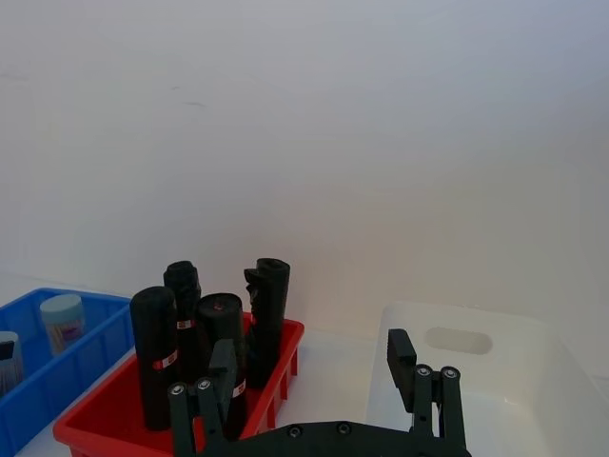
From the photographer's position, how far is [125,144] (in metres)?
0.611

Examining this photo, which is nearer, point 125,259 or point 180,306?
point 180,306

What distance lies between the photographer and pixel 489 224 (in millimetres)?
488

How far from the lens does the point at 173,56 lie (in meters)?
0.547

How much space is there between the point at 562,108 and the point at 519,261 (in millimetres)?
193

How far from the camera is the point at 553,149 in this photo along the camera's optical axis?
0.442 metres

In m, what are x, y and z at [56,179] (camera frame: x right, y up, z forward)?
(-0.445, 0.089, 0.670)

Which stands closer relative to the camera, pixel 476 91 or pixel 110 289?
pixel 476 91

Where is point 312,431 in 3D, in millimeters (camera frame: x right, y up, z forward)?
(3, -59, 108)

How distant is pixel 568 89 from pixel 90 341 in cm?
64.3

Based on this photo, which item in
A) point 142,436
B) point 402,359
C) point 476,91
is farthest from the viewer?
point 476,91

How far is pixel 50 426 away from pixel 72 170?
1.373 ft

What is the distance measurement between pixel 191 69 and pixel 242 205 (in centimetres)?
21.2

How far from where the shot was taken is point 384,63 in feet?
1.540

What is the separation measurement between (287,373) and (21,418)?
11.11 inches

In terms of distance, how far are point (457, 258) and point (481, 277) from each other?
42mm

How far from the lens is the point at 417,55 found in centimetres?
45.6

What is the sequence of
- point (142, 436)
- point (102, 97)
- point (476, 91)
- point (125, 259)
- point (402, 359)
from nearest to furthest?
point (402, 359)
point (142, 436)
point (476, 91)
point (102, 97)
point (125, 259)

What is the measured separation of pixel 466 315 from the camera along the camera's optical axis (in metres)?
0.449

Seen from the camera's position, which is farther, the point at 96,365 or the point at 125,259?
the point at 125,259

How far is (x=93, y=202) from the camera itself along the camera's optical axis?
0.663m

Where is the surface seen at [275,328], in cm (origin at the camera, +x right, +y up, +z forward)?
(-3.4, -12.2, 45.9)

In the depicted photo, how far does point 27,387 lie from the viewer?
385 mm
